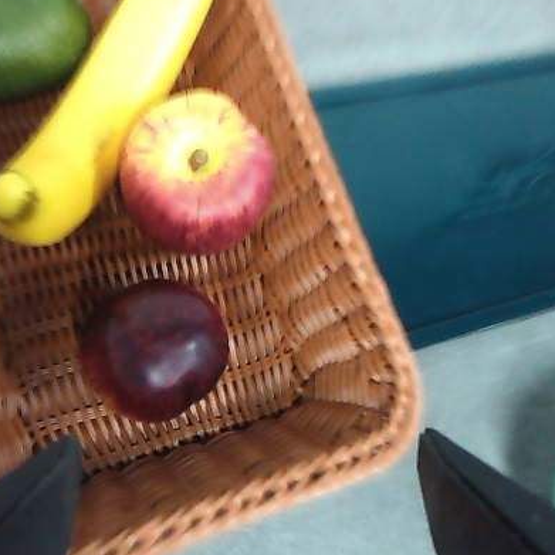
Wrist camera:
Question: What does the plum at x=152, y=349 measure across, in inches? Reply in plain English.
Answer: The true width of the plum at x=152, y=349 is 2.3 in.

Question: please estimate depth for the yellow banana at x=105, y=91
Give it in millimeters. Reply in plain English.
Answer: The yellow banana at x=105, y=91 has a depth from the camera of 292 mm.

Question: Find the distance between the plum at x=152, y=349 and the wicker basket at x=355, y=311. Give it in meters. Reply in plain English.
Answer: The distance from the plum at x=152, y=349 to the wicker basket at x=355, y=311 is 0.095 m.

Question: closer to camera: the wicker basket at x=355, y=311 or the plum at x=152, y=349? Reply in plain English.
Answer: Looking at the wicker basket at x=355, y=311 and the plum at x=152, y=349, the camera sits closer to the plum.

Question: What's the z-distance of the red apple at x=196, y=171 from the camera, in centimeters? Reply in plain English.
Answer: Measured from the camera, the red apple at x=196, y=171 is 27.2 cm away.

